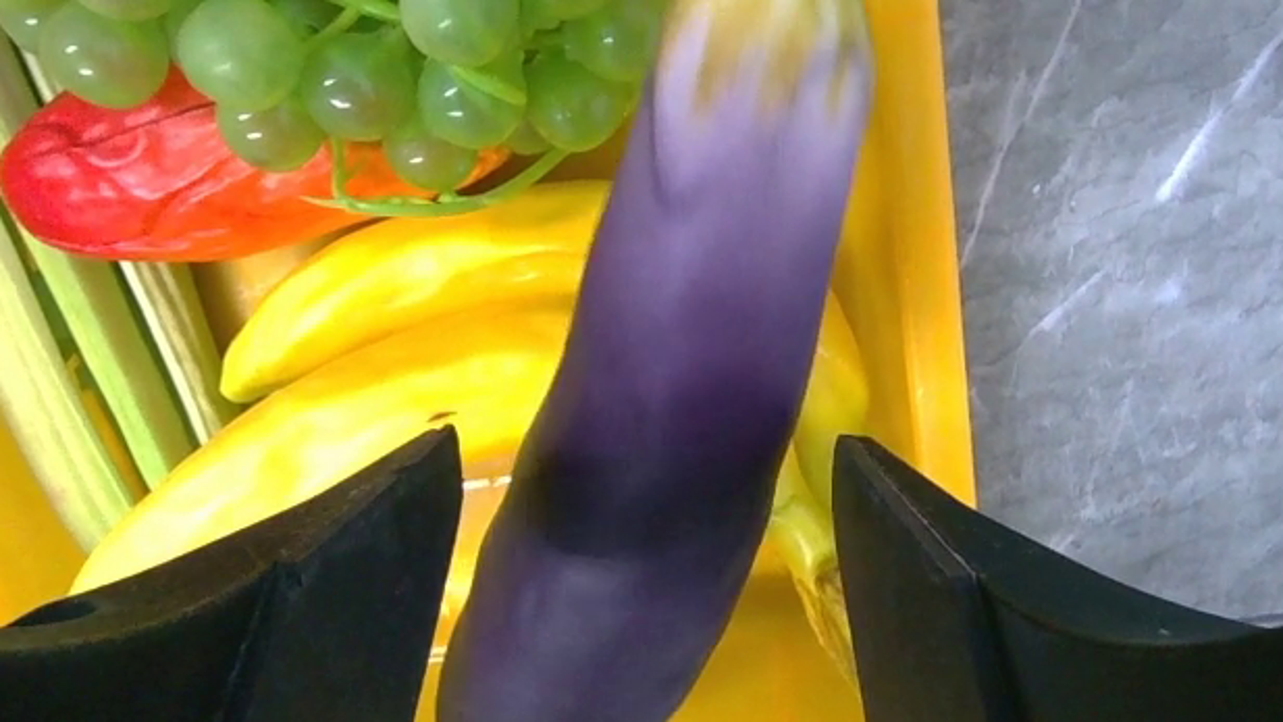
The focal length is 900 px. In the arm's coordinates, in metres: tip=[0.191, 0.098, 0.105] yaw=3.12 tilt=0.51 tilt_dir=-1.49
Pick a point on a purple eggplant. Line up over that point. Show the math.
Purple eggplant: pixel (678, 367)
Where the gripper would land: (646, 454)
Error right in the image ≈ 0.007 m
Error up in the image ≈ 0.023 m
Image right, in the arm's axes = (cos(yaw), sin(yaw)) = (cos(3.12), sin(3.12)) = (-1.000, 0.022)
Image up, in the arm's axes = (-sin(yaw), cos(yaw)) = (-0.022, -1.000)
Move = error right × image right + error up × image up = 0.007 × (-1.000, 0.022) + 0.023 × (-0.022, -1.000) = (-0.008, -0.023) m
Target = tip + move = (0.191, 0.098) + (-0.008, -0.023) = (0.183, 0.075) m
Distance to move = √((-0.008)² + (-0.023)²) = 0.024 m
Lined up to begin with (within 0.02 m)? 0.024 ≥ 0.02, so no
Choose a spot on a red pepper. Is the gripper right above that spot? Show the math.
Red pepper: pixel (138, 179)
Where the gripper would land: (646, 454)
Error right in the image ≈ -0.106 m
Error up in the image ≈ 0.038 m
Image right, in the arm's axes = (cos(yaw), sin(yaw)) = (cos(3.12), sin(3.12)) = (-1.000, 0.022)
Image up, in the arm's axes = (-sin(yaw), cos(yaw)) = (-0.022, -1.000)
Move = error right × image right + error up × image up = -0.106 × (-1.000, 0.022) + 0.038 × (-0.022, -1.000) = (0.105, -0.040) m
Target = tip + move = (0.191, 0.098) + (0.105, -0.040) = (0.296, 0.058) m
Distance to move = √(0.105² + (-0.040)²) = 0.112 m
Lined up (within 0.02 m)? 0.112 ≥ 0.02, so no
